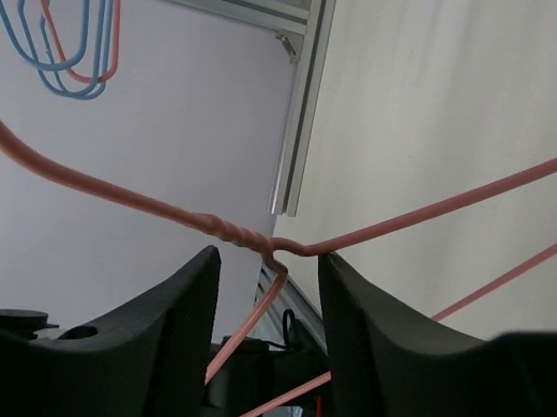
The spot at pixel (454, 103) is less than 15 cm from camera, true? Yes or no?
no
Looking at this photo, is the spot at pixel (72, 225) farther from the camera than the spot at pixel (481, 83)? Yes or no?
yes
how far is it the spot at pixel (253, 32) to the spot at pixel (302, 33)
8.5 cm
